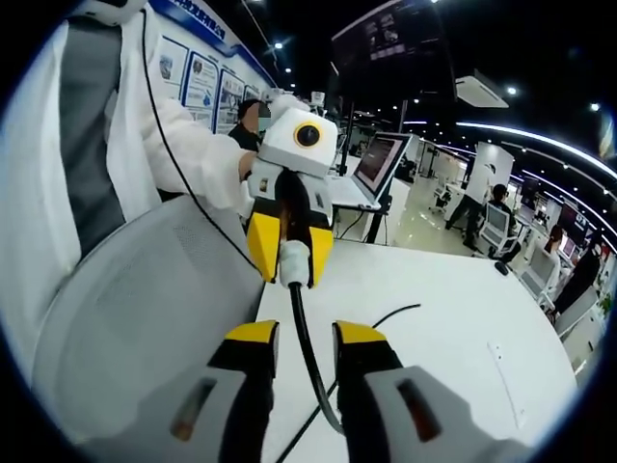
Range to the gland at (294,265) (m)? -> I'd say 0.136m.
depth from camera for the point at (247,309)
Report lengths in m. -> Approximately 0.367m.
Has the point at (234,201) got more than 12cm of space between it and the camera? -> yes
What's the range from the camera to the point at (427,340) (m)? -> It's roughly 0.338m from the lens.
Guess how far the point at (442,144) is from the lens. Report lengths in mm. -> Somewhere near 4304mm.
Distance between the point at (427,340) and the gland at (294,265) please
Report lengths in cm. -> Close to 39.7cm.
